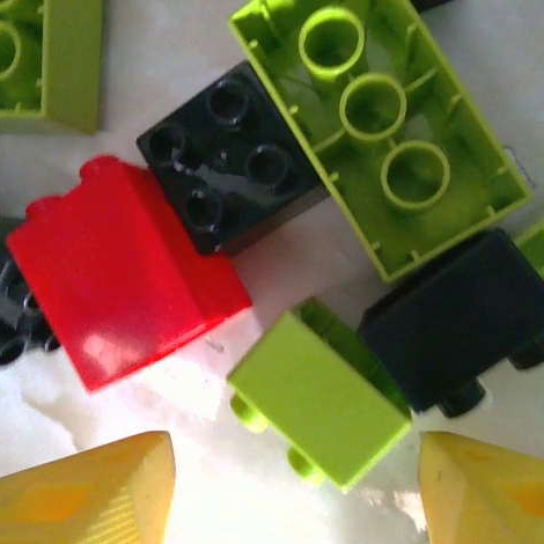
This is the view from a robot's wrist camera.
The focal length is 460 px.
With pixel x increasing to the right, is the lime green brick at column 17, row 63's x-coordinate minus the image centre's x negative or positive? negative
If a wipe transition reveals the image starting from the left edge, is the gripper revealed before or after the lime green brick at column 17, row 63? after
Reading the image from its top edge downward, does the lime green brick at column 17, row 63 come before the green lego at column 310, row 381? yes
